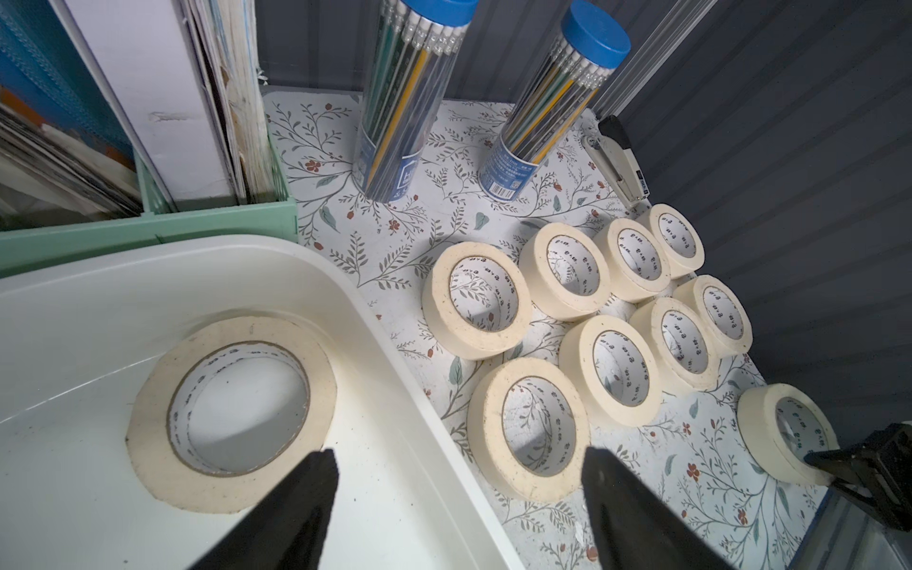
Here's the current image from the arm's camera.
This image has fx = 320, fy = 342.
Report the depth value at the roll at pixel (x=527, y=410). Use millimetres.
Answer: Around 331 millimeters
Would the roll at pixel (x=527, y=410) make it through a 67 millimeters-wide passage?
Answer: No
